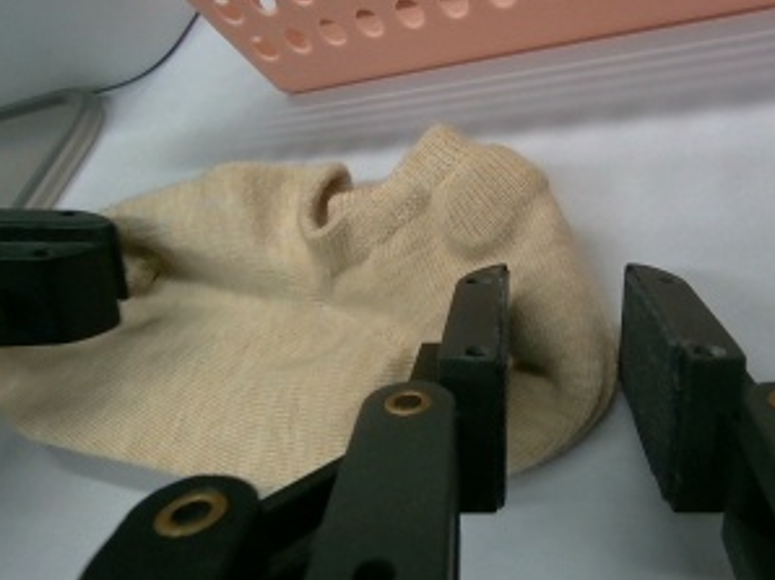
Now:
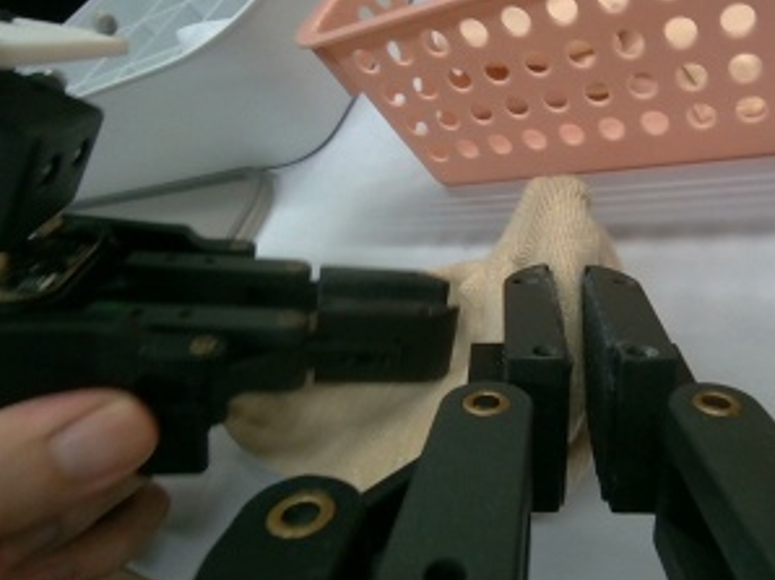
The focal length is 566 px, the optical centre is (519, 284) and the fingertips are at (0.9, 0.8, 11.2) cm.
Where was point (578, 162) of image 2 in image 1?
[431, 54]
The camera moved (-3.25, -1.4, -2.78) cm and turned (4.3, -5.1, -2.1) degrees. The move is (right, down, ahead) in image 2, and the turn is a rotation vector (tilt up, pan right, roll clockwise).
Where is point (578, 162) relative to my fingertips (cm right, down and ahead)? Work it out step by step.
Same point in image 1: (431, 54)
Lens distortion: small
Corrected for the turn = (431, 54) rotated by (-4.3, 5.1, 2.1) degrees = (491, 102)
Parallax in x = 491 - 578 = -87 px
Pixels from centre = 491 - 519 = -28 px
Depth = (focal length * move right - pixels from centre * move ahead) / parallax = (566 * (-3.25) - (-28) * (-2.78)) / (-87) = (-1839.5 - 77.84) / (-87) = -1917.34 / (-87) = 22.0 cm
Right of the camera = (x - centre x) * depth / focal length = (578 - 519) * 22.0 / 566 = 2.3 cm
Down from the camera = (y - centre y) * depth / focal length = (162 - 284) * 22.0 / 566 = -4.7 cm
From the fingertips = (right, down, depth) - fingertips = (2.3, -4.7, 22.0) - (0.9, 0.8, 11.2) = (1.4, -5.5, 10.8) cm
Between the fingers? no
